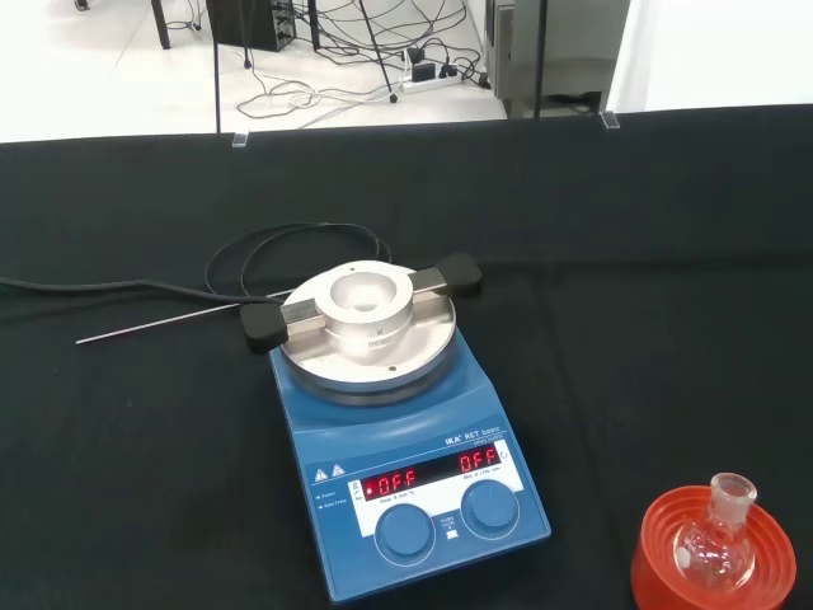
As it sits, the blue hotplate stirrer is 11.5 cm tall.
